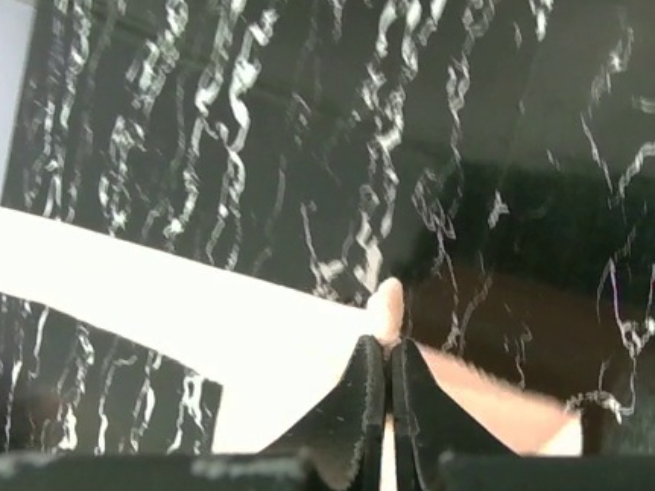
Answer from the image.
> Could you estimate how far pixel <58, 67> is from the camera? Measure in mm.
632 millimeters.
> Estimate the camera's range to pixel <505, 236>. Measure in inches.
11.3 inches.
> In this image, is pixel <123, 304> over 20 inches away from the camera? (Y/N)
N.
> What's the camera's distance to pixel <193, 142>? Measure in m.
0.467 meters.
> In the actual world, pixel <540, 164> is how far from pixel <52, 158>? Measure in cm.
51.0 centimeters.
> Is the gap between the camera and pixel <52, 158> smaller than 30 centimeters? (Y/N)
N.
